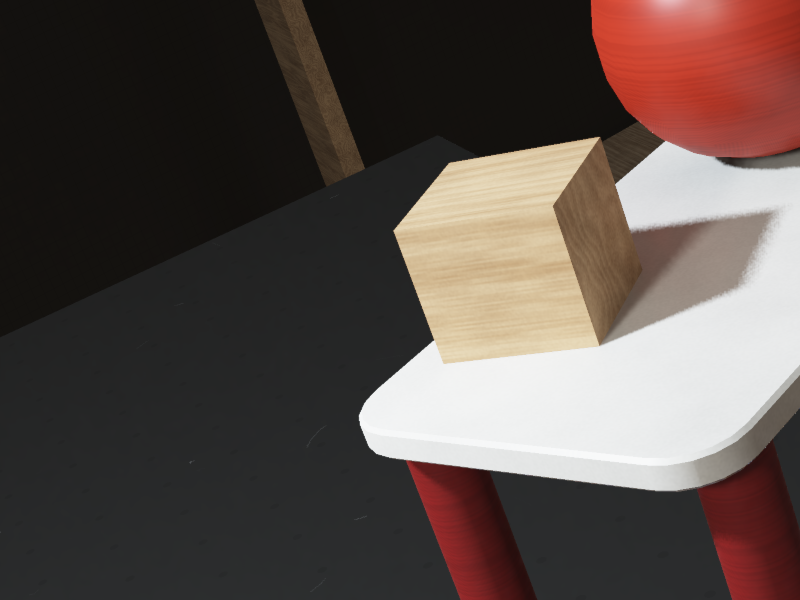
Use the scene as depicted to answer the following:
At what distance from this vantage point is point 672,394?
38.0 centimetres

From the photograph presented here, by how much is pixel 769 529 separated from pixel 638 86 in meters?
0.133

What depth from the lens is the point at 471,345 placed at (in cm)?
42.5

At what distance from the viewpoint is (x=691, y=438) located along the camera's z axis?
36.2 cm

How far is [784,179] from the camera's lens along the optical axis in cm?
46.0

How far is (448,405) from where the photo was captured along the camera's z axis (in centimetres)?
41.1

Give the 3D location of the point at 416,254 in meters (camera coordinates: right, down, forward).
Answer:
(0.004, -0.010, 0.418)

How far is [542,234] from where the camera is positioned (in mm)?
403

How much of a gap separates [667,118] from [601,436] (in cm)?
11.4

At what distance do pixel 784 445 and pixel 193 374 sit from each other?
420mm

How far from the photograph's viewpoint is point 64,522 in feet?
3.216

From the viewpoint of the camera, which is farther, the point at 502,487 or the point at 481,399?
the point at 502,487

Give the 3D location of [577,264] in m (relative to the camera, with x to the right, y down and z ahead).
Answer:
(0.040, -0.008, 0.406)

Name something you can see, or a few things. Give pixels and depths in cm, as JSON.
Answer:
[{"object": "block", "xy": [521, 252], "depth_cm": 40.7}]

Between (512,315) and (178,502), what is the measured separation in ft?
1.860

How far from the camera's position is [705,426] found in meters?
0.364

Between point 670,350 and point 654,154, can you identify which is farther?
point 654,154

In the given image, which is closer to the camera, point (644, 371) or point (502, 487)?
point (644, 371)
